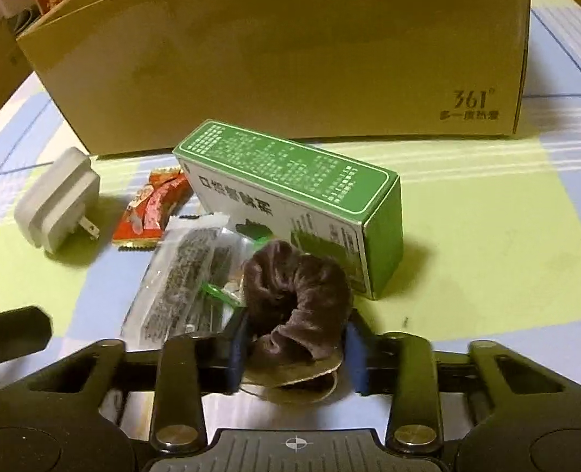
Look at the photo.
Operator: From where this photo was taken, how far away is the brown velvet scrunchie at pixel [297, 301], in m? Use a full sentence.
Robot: Along the camera's viewing axis, the brown velvet scrunchie at pixel [297, 301] is 0.14 meters out.
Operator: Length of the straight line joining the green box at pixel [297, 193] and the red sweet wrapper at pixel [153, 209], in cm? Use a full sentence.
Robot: Taking depth into account, the green box at pixel [297, 193] and the red sweet wrapper at pixel [153, 209] are 12 centimeters apart.
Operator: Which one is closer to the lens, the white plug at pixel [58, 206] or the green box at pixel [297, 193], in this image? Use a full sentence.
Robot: Depth-wise, of the white plug at pixel [58, 206] and the green box at pixel [297, 193], the nearer is the green box.
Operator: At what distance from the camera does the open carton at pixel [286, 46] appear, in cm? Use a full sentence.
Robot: The camera sees the open carton at pixel [286, 46] at a depth of 21 centimeters.
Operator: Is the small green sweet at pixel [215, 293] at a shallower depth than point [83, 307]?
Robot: yes
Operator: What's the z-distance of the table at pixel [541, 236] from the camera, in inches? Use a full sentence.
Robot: Along the camera's viewing axis, the table at pixel [541, 236] is 7 inches out.
